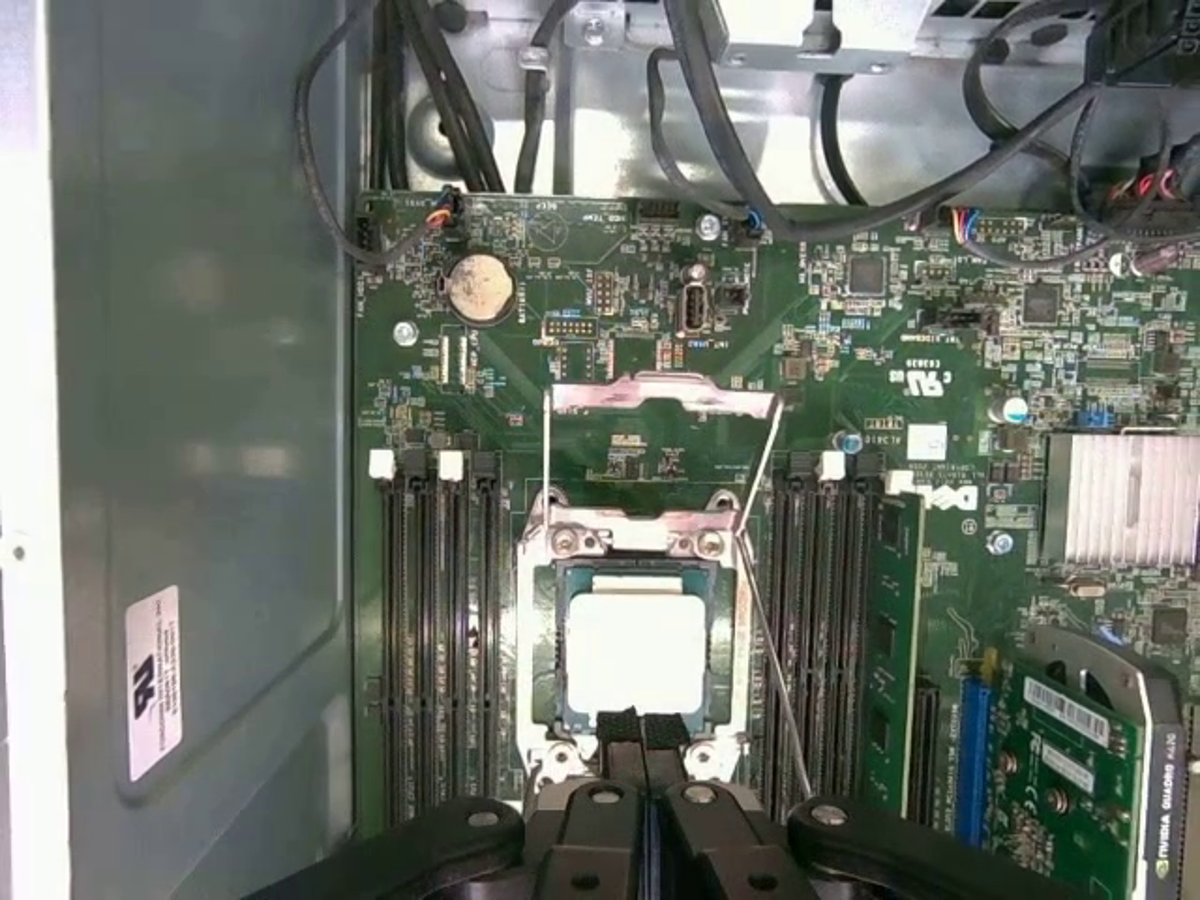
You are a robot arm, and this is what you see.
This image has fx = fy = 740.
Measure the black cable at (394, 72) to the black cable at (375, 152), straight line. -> 1.1 inches
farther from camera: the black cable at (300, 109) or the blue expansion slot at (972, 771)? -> the blue expansion slot
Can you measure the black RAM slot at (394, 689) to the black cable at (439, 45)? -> 8.2 inches
